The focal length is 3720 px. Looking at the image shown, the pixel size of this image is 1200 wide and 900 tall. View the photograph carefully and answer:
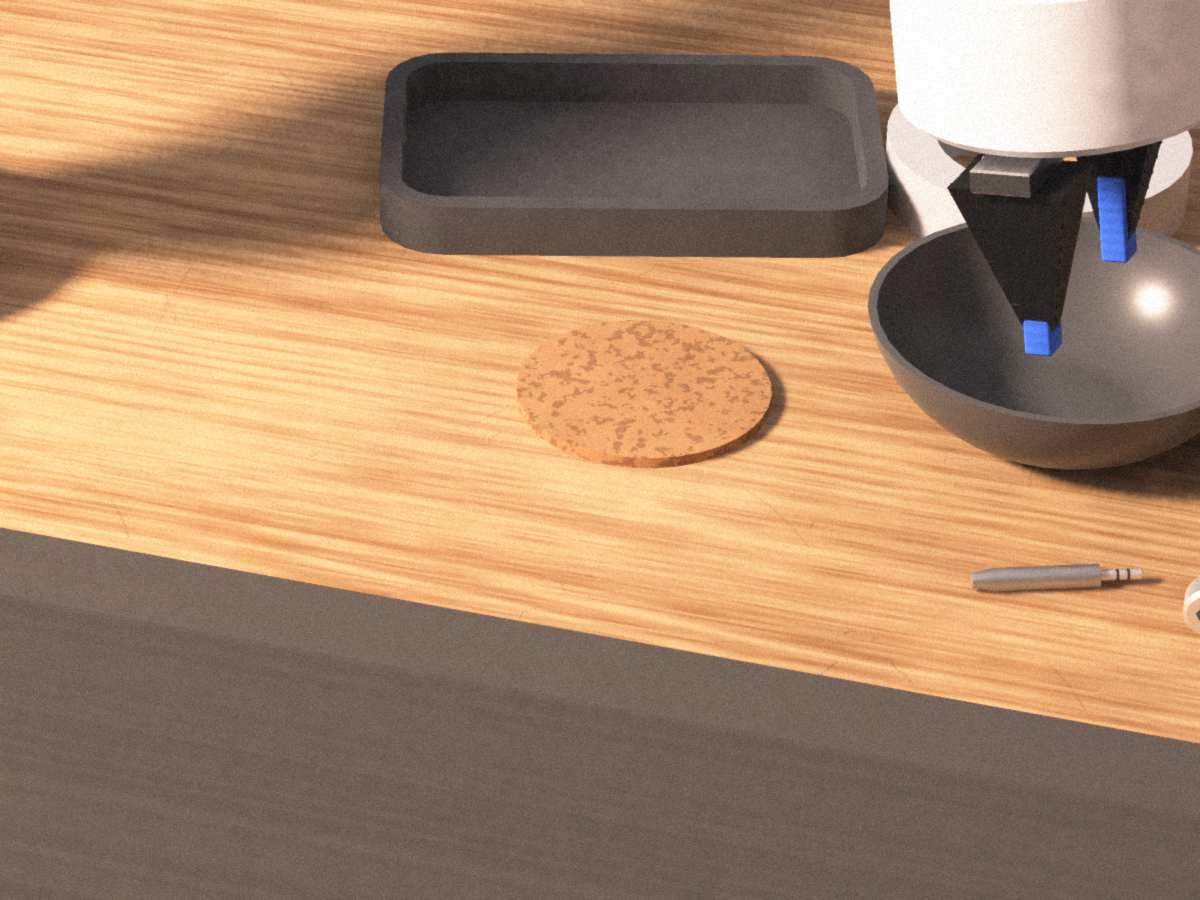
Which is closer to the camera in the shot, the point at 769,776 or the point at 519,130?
the point at 769,776

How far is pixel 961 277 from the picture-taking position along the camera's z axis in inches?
50.08

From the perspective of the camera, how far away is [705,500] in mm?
1202

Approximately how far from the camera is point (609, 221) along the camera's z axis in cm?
132.0

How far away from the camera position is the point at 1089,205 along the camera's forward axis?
1.32 meters

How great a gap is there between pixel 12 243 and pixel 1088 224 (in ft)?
1.25

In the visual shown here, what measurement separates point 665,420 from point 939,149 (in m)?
0.18

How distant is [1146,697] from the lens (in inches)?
44.06

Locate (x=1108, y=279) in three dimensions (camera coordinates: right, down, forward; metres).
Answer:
(0.175, -0.059, 1.277)

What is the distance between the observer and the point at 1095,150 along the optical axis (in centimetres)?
86.6

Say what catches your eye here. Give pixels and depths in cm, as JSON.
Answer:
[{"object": "bowl", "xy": [1090, 374], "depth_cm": 126.2}, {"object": "plug", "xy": [1048, 577], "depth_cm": 115.9}]

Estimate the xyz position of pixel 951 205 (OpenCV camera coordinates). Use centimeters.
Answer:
(12.5, -8.7, 132.5)

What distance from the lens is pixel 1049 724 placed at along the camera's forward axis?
2.187 feet

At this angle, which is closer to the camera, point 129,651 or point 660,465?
point 129,651

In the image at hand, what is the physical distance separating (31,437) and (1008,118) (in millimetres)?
463

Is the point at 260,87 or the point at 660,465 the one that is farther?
the point at 260,87

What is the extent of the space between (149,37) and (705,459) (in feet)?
1.18

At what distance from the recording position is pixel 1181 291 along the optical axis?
126.3cm
